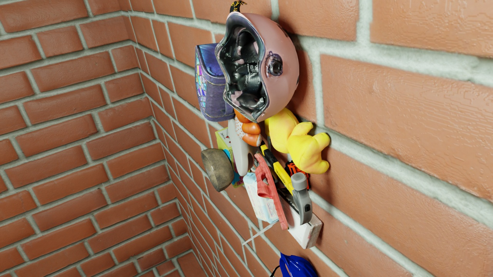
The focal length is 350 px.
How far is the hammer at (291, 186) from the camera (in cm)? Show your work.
Edge pixels: (263, 141), (308, 222)
Real span across the line of sight ≈ 25.4 cm
Span in pixels = √((308 - 263)² + (222 - 141)²) = 93 px
Distance from the camera = focal length · real span / span in pixels = 350 · 25.4 / 93 = 95.6 cm
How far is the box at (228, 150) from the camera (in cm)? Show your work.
Edge pixels: (220, 129), (237, 187)
Real span across the line of sight ≈ 22.7 cm
Span in pixels = √((237 - 220)² + (187 - 129)²) = 60 px
Distance from the camera = focal length · real span / span in pixels = 350 · 22.7 / 60 = 132.4 cm
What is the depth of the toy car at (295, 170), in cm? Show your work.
Edge pixels: (285, 164), (309, 183)
Real span across the line of sight ≈ 8.5 cm
Span in pixels = √((309 - 285)² + (183 - 164)²) = 31 px
Distance from the camera = focal length · real span / span in pixels = 350 · 8.5 / 31 = 96.0 cm
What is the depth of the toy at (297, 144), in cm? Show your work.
Edge pixels: (268, 118), (329, 168)
Real span across the line of sight ≈ 19.8 cm
Span in pixels = √((329 - 268)² + (168 - 118)²) = 79 px
Distance from the camera = focal length · real span / span in pixels = 350 · 19.8 / 79 = 87.7 cm
